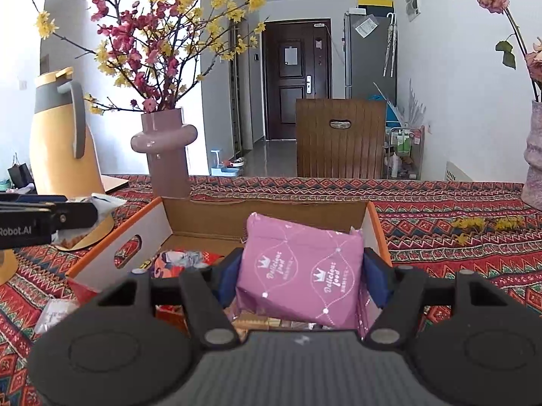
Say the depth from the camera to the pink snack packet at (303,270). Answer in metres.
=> 0.123 m
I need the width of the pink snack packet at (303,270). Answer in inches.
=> 2.1 in
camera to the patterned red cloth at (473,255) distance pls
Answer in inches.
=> 14.0 in
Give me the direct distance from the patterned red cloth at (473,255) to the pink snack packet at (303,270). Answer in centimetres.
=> 34.9 cm
